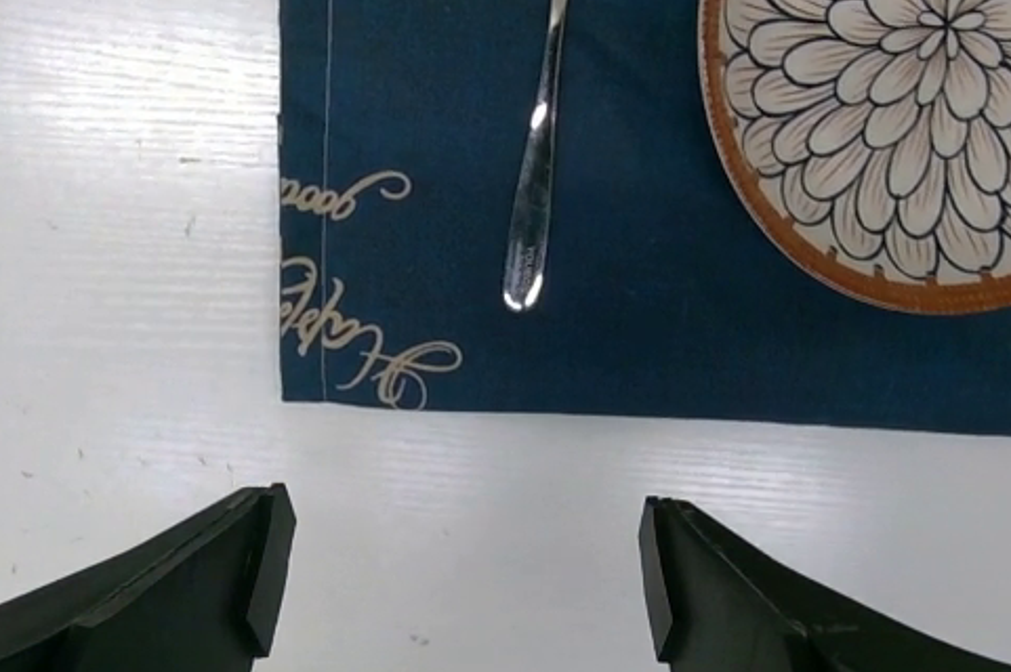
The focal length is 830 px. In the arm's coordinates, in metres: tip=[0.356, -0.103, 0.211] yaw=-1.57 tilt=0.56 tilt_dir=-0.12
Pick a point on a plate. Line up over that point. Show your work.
Plate: pixel (936, 80)
Where the gripper would land: (448, 307)
Error right in the picture ≈ 0.184 m
Error up in the picture ≈ 0.087 m
Picture right, in the arm's axes = (cos(yaw), sin(yaw)) = (cos(-1.57), sin(-1.57)) = (0.001, -1.000)
Picture up, in the arm's axes = (-sin(yaw), cos(yaw)) = (1.000, 0.001)
Move = error right × picture right + error up × picture up = 0.184 × (0.001, -1.000) + 0.087 × (1.000, 0.001) = (0.087, -0.184) m
New position = tip + move = (0.356, -0.103) + (0.087, -0.184) = (0.443, -0.287) m
Length of the move = √(0.087² + (-0.184)²) = 0.204 m
Lined up already (within 0.02 m)? 0.204 ≥ 0.02, so no
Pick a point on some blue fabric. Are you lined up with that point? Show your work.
Blue fabric: pixel (673, 316)
Where the gripper would land: (448, 307)
Error right in the picture ≈ 0.092 m
Error up in the picture ≈ -0.004 m
Picture right, in the arm's axes = (cos(yaw), sin(yaw)) = (cos(-1.57), sin(-1.57)) = (0.001, -1.000)
Picture up, in the arm's axes = (-sin(yaw), cos(yaw)) = (1.000, 0.001)
Move = error right × picture right + error up × picture up = 0.092 × (0.001, -1.000) + (-0.004) × (1.000, 0.001) = (-0.004, -0.092) m
New position = tip + move = (0.356, -0.103) + (-0.004, -0.092) = (0.352, -0.195) m
Length of the move = √((-0.004)² + (-0.092)²) = 0.092 m
Lined up (within 0.02 m)? 0.092 ≥ 0.02, so no
